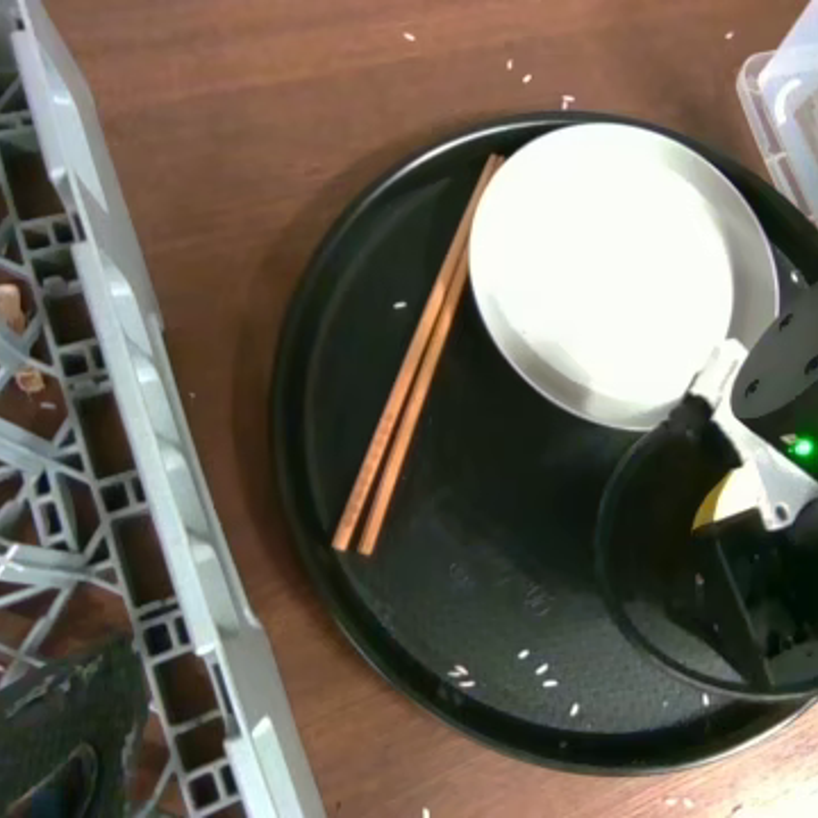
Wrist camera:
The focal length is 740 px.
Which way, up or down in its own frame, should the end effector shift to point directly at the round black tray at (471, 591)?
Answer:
down
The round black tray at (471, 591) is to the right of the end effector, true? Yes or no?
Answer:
no
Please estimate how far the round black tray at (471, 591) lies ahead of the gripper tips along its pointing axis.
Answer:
0.227 meters
